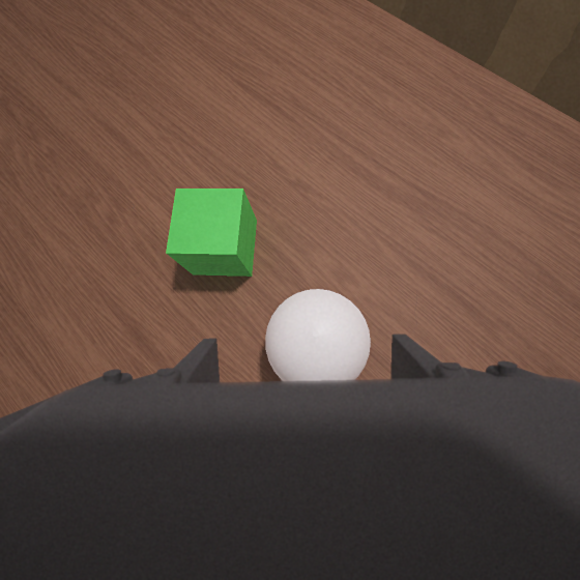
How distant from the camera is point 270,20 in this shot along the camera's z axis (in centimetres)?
33.9

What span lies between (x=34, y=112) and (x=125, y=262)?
0.200 meters

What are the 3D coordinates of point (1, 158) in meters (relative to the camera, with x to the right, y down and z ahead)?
(-0.278, -0.126, 0.328)

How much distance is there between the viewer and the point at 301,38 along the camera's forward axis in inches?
12.95

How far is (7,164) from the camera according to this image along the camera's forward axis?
0.326 meters

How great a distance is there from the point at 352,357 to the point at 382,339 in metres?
0.065

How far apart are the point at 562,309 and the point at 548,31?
1.408 ft

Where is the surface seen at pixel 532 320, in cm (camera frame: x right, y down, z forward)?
(17.2, 2.2, 24.2)

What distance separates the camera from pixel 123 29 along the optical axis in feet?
1.169

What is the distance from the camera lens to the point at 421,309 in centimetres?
25.2

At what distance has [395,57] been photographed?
31.2 cm

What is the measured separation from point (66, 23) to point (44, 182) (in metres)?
0.195

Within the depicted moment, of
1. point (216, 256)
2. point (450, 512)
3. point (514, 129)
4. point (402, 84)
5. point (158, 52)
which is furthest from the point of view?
point (158, 52)

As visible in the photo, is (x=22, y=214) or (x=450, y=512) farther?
(x=22, y=214)

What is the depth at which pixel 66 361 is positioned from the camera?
0.269 m

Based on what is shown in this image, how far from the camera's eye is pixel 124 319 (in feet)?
0.896

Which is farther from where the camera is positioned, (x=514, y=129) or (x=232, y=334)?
(x=514, y=129)
